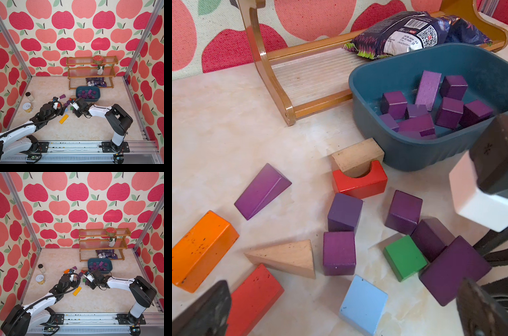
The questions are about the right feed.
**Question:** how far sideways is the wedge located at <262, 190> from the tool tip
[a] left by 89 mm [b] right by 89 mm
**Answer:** [a] left by 89 mm

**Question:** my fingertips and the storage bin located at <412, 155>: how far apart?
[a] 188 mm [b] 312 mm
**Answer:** [a] 188 mm

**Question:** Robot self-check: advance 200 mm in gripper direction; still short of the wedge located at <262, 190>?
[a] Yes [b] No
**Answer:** [b] No

